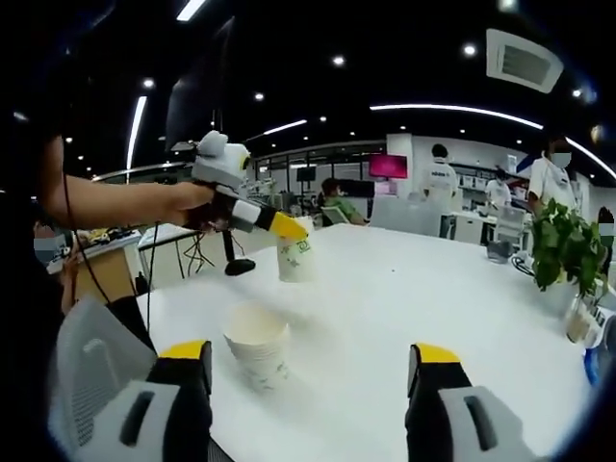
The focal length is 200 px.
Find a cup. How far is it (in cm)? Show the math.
Location: (295, 254)
Edges: (278, 251), (312, 248)
Span in the image = √((312 − 278)² + (251 − 248)²) = 34 px
True span ≈ 4.9 cm
Depth = focal length × true span / span in the image = 200 × 4.9 / 34 = 28.8 cm
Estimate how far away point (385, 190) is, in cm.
297.9
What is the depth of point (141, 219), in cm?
21.1
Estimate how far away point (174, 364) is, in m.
0.067
